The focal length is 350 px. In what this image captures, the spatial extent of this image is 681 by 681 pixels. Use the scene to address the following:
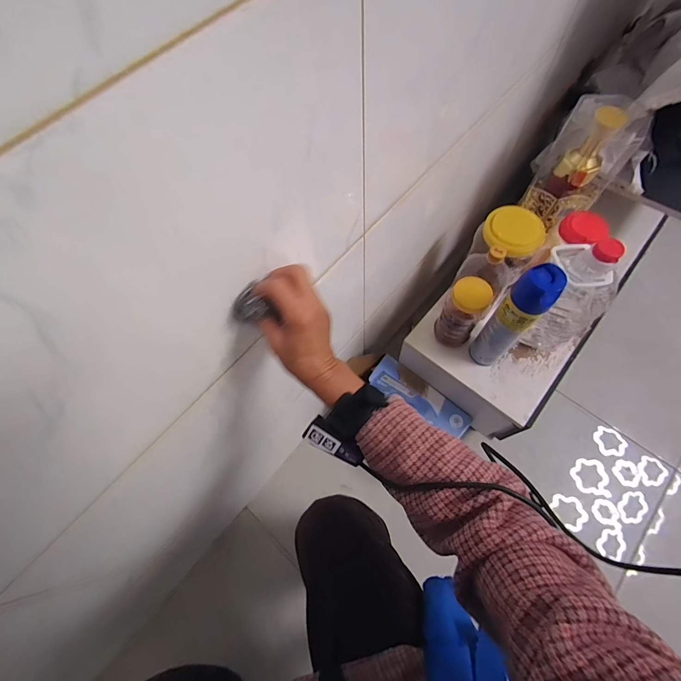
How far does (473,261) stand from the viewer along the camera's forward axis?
732mm

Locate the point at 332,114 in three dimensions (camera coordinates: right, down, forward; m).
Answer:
(-0.007, -0.206, 0.317)

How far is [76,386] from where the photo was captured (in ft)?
0.903

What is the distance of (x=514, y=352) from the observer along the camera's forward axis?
772mm

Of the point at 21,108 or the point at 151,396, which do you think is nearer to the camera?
the point at 21,108

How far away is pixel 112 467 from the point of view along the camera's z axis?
37.2cm

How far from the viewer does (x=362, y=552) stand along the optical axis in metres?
0.494

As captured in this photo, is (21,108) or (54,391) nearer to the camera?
(21,108)

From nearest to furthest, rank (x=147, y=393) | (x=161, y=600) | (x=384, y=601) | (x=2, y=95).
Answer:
1. (x=2, y=95)
2. (x=147, y=393)
3. (x=384, y=601)
4. (x=161, y=600)

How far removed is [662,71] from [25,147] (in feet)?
3.453

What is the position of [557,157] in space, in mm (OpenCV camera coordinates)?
(498, -420, 801)

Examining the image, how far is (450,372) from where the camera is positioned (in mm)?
761

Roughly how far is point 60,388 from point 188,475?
1.017 feet

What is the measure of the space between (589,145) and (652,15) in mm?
549

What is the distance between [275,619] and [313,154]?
975mm

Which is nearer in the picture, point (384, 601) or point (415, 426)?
point (415, 426)

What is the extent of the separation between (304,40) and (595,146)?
683 mm

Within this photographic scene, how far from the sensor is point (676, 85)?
636 mm

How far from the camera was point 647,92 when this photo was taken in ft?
2.245

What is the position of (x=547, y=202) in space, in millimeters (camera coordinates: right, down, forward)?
(470, -313, 789)

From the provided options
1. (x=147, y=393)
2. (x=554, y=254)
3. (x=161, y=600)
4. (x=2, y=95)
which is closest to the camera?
(x=2, y=95)

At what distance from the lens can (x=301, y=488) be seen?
967mm

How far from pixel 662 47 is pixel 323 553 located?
1231mm
